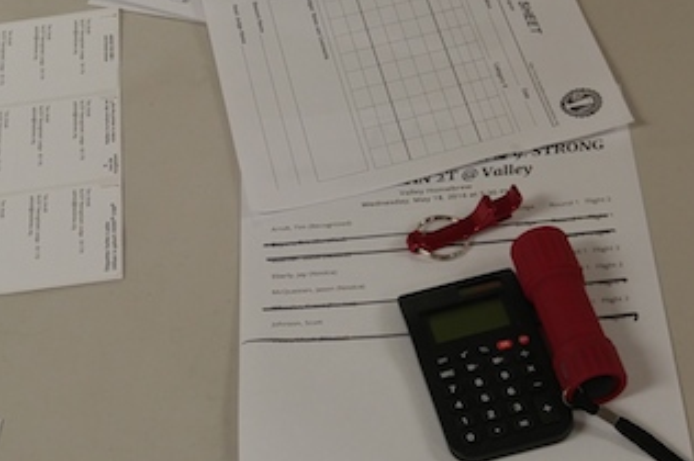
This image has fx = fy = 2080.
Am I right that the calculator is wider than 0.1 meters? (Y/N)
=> N
